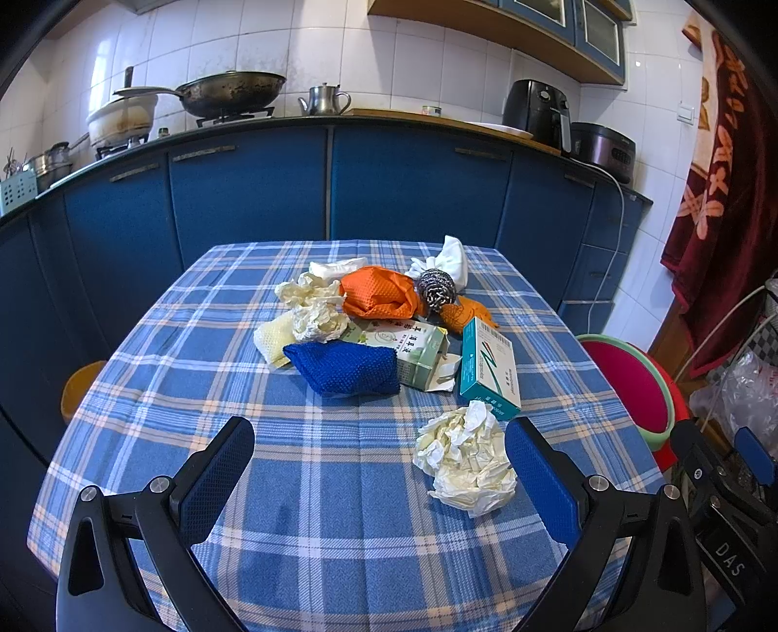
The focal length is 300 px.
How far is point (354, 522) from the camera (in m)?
0.15
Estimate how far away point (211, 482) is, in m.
0.07
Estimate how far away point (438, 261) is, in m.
0.38
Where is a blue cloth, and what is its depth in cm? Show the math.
Location: (339, 369)
Endpoints: (298, 370), (396, 365)
Apparent size = √((396 - 298)² + (370 - 365)²) = 98 px
True size ≈ 7.2 cm
Distance = focal length · true size / apparent size = 300 · 7.2 / 98 = 22.0 cm
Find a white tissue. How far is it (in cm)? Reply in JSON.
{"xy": [460, 446], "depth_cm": 15.1}
